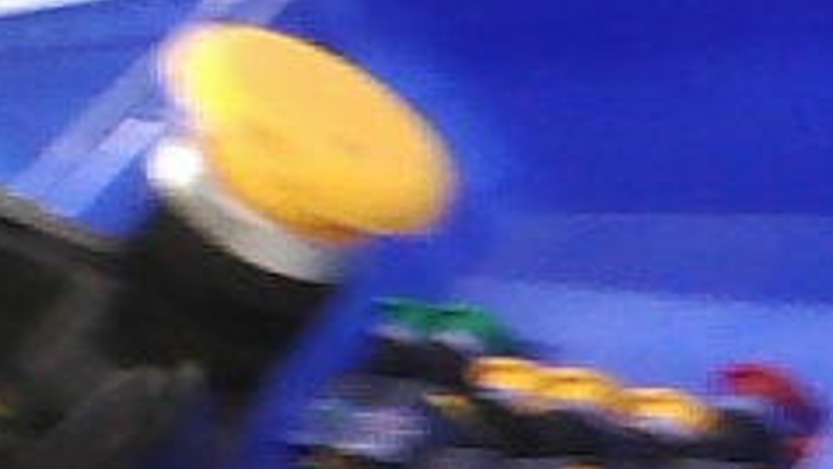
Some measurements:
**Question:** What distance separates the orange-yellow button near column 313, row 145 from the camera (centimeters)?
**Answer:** I'd estimate 21 cm.

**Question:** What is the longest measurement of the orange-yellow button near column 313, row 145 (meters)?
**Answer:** close to 0.04 m

